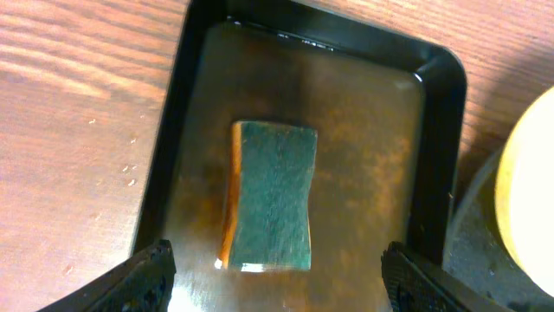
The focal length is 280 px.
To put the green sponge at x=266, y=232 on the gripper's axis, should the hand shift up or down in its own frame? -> Go down.
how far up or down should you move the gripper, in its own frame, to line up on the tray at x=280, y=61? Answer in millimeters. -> It's 44mm up.
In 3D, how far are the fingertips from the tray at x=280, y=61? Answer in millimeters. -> Around 148mm, I'd say.
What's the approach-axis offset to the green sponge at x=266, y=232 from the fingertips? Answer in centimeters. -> I'd say 5.8cm.
